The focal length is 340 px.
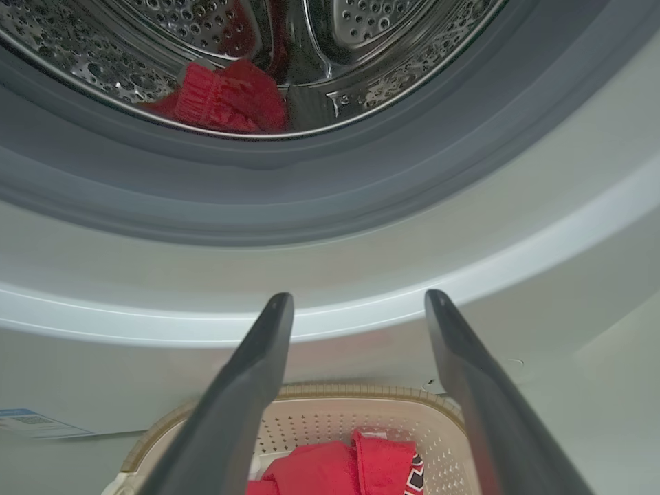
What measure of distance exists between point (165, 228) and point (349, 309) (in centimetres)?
10.5

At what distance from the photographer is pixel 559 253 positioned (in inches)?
6.57

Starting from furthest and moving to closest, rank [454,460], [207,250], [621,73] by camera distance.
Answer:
[454,460], [207,250], [621,73]

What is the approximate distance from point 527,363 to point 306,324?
241 millimetres

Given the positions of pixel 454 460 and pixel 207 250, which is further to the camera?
pixel 454 460

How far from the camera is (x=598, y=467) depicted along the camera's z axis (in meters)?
0.36

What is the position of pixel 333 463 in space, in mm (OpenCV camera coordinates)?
(3, 182, 273)

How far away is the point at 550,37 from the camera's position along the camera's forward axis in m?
0.12

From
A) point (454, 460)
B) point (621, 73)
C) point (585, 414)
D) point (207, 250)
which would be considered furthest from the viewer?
point (585, 414)

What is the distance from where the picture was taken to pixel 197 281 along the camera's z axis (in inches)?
6.91

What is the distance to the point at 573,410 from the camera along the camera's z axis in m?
0.40

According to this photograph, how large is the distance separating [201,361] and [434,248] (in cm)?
16.1

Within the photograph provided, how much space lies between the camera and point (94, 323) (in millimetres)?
184

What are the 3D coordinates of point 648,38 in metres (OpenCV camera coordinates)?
(0.106, -0.070, 0.102)

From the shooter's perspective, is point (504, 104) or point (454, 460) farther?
point (454, 460)

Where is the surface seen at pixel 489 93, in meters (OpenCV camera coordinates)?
(0.065, -0.063, 0.135)

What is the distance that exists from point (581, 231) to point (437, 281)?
0.08m

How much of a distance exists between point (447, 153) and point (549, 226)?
7.5cm

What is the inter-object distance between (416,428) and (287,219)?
216 millimetres

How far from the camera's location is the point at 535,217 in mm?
155

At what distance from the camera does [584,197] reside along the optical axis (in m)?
0.14

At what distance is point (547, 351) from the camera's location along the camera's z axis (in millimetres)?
283
